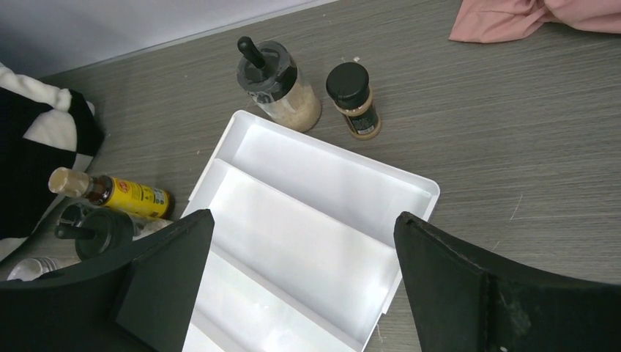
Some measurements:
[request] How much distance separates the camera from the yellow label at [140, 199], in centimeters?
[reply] About 40.4 centimeters.
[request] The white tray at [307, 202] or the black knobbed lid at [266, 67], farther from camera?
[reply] The white tray.
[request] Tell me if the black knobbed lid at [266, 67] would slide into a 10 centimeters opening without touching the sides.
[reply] Yes.
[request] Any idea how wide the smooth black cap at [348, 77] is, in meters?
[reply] About 0.040 meters.
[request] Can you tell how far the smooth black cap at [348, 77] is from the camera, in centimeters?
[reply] About 29.7 centimeters.
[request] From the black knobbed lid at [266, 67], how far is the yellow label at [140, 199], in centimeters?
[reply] About 23.5 centimeters.
